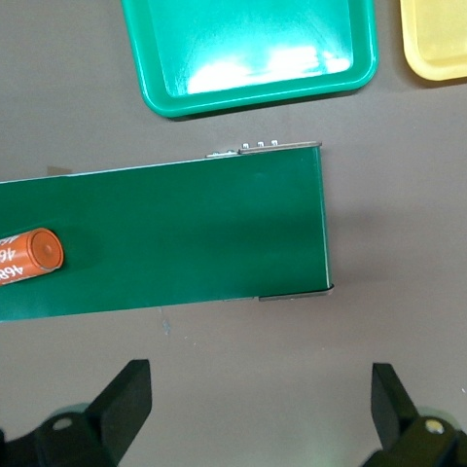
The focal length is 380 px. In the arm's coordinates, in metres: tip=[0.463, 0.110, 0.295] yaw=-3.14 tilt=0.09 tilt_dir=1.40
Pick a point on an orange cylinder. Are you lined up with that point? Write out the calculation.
Orange cylinder: pixel (32, 253)
Going straight down, the gripper lands at: (280, 247)
Gap right in the picture ≈ -0.234 m
Gap up in the picture ≈ 0.005 m
Picture right, in the arm's axes = (cos(yaw), sin(yaw)) = (cos(-3.14), sin(-3.14)) = (-1.000, -0.002)
Picture up, in the arm's axes = (-sin(yaw), cos(yaw)) = (0.002, -1.000)
Move = gap right · picture right + gap up · picture up = -0.234 · (-1.000, -0.002) + 0.005 · (0.002, -1.000) = (0.234, -0.005) m
New position = tip + move = (0.463, 0.110) + (0.234, -0.005) = (0.697, 0.105) m
Distance to move = √(0.234² + (-0.005)²) = 0.234 m
Lined up (within 0.02 m)? 0.234 ≥ 0.02, so no
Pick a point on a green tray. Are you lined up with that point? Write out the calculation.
Green tray: pixel (221, 53)
Going straight down, the gripper lands at: (280, 247)
Gap right in the picture ≈ -0.064 m
Gap up in the picture ≈ 0.204 m
Picture right, in the arm's axes = (cos(yaw), sin(yaw)) = (cos(-3.14), sin(-3.14)) = (-1.000, -0.002)
Picture up, in the arm's axes = (-sin(yaw), cos(yaw)) = (0.002, -1.000)
Move = gap right · picture right + gap up · picture up = -0.064 · (-1.000, -0.002) + 0.204 · (0.002, -1.000) = (0.064, -0.204) m
New position = tip + move = (0.463, 0.110) + (0.064, -0.204) = (0.527, -0.094) m
Distance to move = √(0.064² + (-0.204)²) = 0.214 m
Lined up (within 0.02 m)? 0.214 ≥ 0.02, so no
